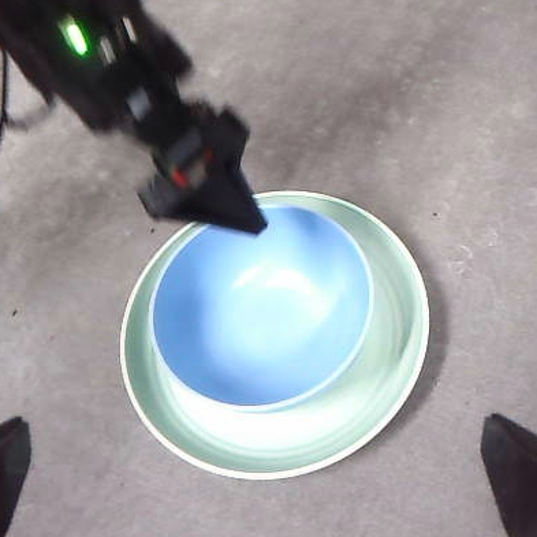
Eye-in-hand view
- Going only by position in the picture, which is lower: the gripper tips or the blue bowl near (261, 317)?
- The gripper tips are lower in the picture.
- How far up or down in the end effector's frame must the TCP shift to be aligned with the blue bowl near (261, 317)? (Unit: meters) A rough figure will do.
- You'd move 0.10 meters down.
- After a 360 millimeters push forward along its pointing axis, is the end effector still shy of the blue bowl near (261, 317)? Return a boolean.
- False
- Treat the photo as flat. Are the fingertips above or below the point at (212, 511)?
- The fingertips appear above the point at (212, 511) in the photo.
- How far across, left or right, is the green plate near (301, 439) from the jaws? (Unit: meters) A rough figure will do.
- 0.03 meters to the right, approximately.
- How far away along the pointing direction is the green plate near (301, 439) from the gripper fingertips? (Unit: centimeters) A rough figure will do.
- Approximately 21 centimeters.
